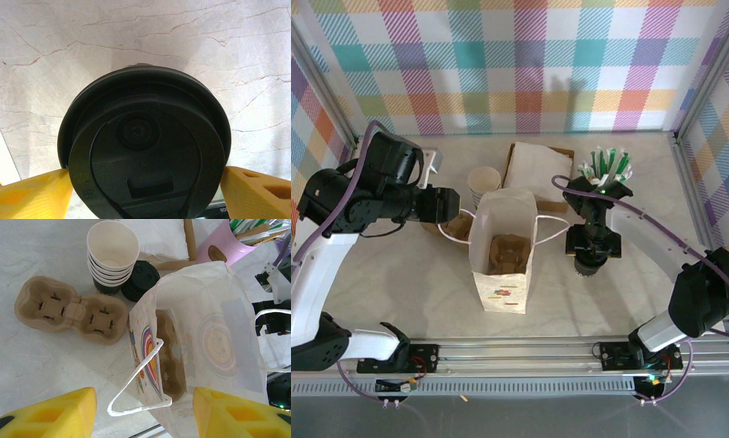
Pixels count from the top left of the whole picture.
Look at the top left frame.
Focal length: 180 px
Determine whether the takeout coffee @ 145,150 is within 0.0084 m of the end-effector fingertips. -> no
